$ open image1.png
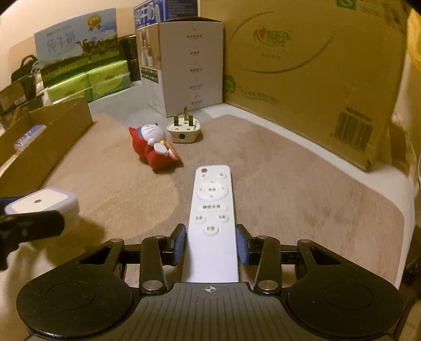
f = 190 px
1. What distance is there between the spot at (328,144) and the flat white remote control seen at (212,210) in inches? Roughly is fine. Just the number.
9
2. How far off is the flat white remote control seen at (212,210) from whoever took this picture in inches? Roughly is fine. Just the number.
6
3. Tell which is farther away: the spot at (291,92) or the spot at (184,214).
spot at (291,92)
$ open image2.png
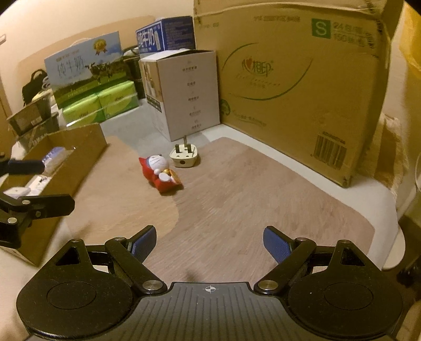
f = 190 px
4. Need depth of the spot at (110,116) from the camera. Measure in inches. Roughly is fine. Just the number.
23
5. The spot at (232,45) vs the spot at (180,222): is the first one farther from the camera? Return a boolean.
true
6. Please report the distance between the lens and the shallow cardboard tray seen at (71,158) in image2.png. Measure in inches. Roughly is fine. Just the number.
12
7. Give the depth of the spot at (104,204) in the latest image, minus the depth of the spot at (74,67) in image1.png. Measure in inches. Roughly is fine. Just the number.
-5
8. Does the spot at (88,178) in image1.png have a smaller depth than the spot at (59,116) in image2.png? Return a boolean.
true
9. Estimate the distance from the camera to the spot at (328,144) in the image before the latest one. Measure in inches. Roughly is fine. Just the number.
10
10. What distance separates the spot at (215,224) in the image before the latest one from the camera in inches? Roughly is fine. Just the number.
6
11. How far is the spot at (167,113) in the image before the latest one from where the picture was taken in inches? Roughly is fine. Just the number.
13
